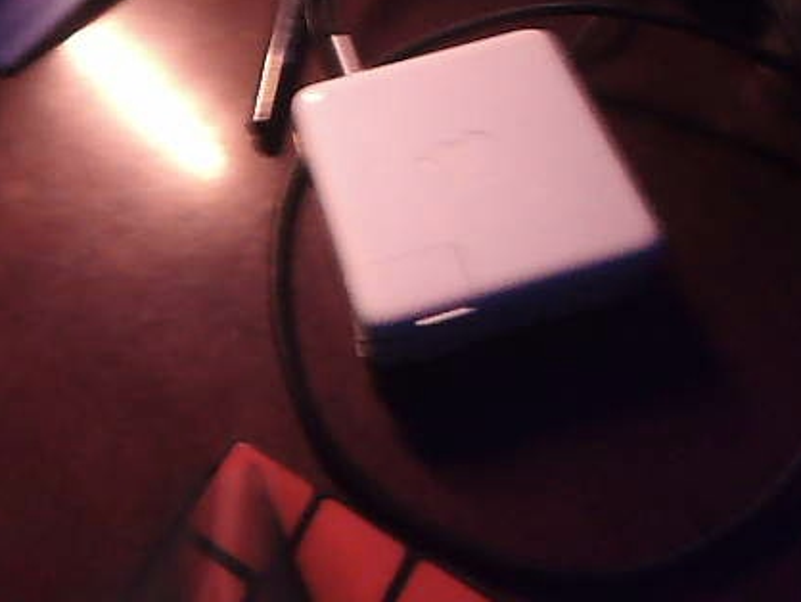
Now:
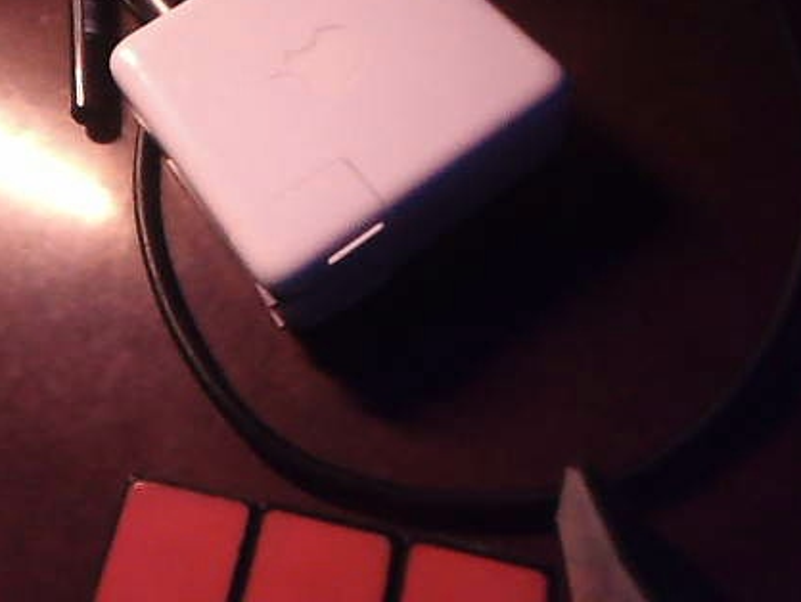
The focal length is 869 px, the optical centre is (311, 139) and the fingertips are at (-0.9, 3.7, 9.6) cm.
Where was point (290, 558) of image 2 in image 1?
[334, 536]
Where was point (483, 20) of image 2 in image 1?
[606, 169]
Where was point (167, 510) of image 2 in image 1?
[257, 470]
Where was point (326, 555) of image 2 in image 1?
[360, 544]
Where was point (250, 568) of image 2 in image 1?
[303, 533]
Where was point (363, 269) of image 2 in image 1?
[441, 336]
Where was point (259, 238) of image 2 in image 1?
[367, 286]
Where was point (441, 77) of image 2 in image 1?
[554, 205]
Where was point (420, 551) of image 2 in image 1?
[424, 565]
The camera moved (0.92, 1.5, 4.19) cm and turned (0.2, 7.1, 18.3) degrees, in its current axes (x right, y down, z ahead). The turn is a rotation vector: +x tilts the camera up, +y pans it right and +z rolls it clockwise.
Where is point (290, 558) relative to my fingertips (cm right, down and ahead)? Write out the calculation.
In image 1: (334, 536)
Lens distortion: small
Without the rotation = (334, 536) rotated by (-0.2, -7.1, -18.3) degrees = (352, 528)
Shift in x = 352 - 290 = 62 px
Pixels from centre = 352 - 311 = 41 px
Depth = (focal length · move right - pixels from centre · move ahead) / shift = (869 · 0.92 - 41 · 4.19) / 62 = (799.48 - 171.79) / 62 = 627.69 / 62 = 10.1 cm
Right of the camera = (x - centre x) · depth / focal length = (290 - 311) · 10.1 / 869 = -0.2 cm
Down from the camera = (y - centre y) · depth / focal length = (558 - 139) · 10.1 / 869 = 4.9 cm
From the fingertips = (right, down, depth) - fingertips = (-0.2, 4.9, 10.1) - (-0.9, 3.7, 9.6) = (0.7, 1.2, 0.5) cm
Between the fingers? maybe
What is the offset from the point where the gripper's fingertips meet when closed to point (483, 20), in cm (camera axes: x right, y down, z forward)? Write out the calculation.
In image 1: (606, 169)
Lens distortion: small
Without the rotation = (606, 169) rotated by (-0.2, -7.1, -18.3) degrees = (487, 97)
Shift in y = 97 - 20 = 77 px
Pixels from centre = 97 - 139 = -42 px
Depth = (focal length · move down - pixels from centre · move ahead) / shift = (869 · 1.5 - (-42) · 4.19) / 77 = (1303.5 - (-175.98)) / 77 = 1479.48 / 77 = 19.2 cm
Right of the camera = (x - centre x) · depth / focal length = (483 - 311) · 19.2 / 869 = 3.8 cm
Down from the camera = (y - centre y) · depth / focal length = (20 - 139) · 19.2 / 869 = -2.6 cm
From the fingertips = (right, down, depth) - fingertips = (3.8, -2.6, 19.2) - (-0.9, 3.7, 9.6) = (4.7, -6.3, 9.6) cm
Between the fingers? no
